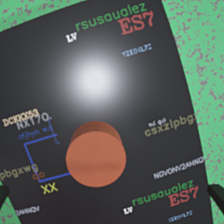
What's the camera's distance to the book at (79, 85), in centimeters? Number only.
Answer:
17.3
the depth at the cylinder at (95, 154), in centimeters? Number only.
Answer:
15.4
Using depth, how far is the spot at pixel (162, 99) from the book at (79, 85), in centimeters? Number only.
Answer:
5.7
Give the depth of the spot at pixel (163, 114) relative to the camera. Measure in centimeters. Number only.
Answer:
18.0
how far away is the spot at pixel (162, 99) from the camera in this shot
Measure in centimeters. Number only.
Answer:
17.9
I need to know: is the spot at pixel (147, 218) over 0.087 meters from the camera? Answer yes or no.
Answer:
Yes
